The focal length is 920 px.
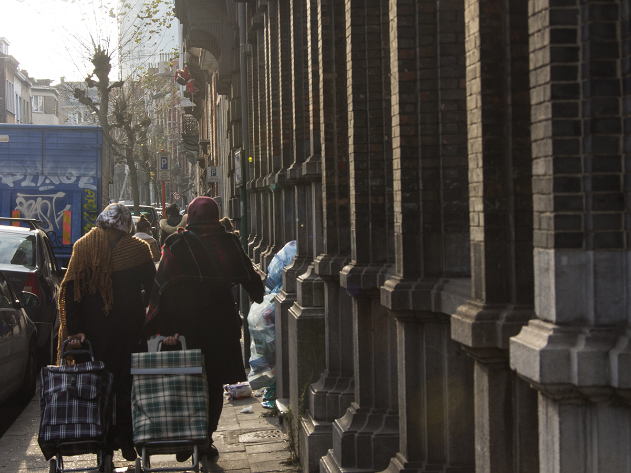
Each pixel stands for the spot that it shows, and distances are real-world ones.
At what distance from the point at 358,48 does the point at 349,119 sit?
17.3 inches

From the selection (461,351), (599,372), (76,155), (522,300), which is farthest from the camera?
(76,155)

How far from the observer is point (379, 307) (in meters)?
5.55

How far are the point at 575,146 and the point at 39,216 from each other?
19.8 m

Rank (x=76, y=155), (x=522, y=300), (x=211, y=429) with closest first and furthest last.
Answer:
(x=522, y=300) < (x=211, y=429) < (x=76, y=155)

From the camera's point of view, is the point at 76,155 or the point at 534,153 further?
the point at 76,155

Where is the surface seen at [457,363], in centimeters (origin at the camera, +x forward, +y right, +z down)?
(442, 68, 61)

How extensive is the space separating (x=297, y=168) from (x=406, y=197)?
3.83m

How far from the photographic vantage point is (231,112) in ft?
65.1

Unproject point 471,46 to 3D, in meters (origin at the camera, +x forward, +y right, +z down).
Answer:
(3.55, 0.60, -0.73)

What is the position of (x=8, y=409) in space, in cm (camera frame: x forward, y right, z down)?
(899, -303, 171)

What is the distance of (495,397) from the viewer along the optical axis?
345 cm

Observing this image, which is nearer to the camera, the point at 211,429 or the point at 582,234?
the point at 582,234

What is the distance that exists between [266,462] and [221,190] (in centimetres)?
2855

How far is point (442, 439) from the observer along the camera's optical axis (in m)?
4.52

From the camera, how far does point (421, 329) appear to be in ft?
15.0

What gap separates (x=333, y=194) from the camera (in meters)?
6.42

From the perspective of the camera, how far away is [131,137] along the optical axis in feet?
150

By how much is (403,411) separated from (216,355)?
215 cm

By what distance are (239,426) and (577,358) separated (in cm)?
543

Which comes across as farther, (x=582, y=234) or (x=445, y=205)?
(x=445, y=205)

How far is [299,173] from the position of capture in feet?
26.9

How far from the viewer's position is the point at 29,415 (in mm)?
8554
